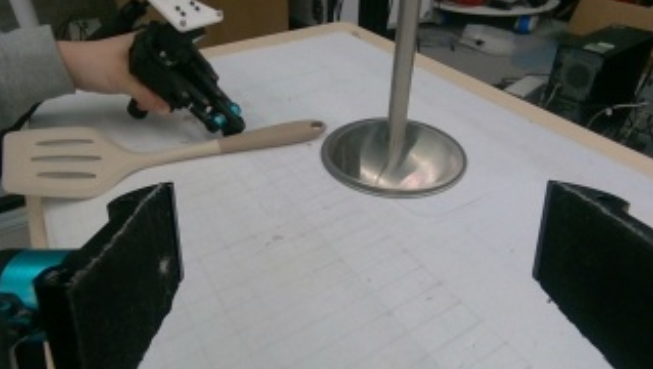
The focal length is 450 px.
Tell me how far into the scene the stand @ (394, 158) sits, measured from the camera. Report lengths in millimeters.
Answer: 443 mm
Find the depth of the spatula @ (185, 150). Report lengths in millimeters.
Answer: 450 mm
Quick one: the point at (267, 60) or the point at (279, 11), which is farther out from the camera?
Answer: the point at (279, 11)
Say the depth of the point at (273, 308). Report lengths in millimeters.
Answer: 303 mm
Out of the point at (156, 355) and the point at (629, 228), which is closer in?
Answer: the point at (629, 228)
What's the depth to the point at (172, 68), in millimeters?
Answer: 454 mm
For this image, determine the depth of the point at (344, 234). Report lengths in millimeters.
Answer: 365 mm
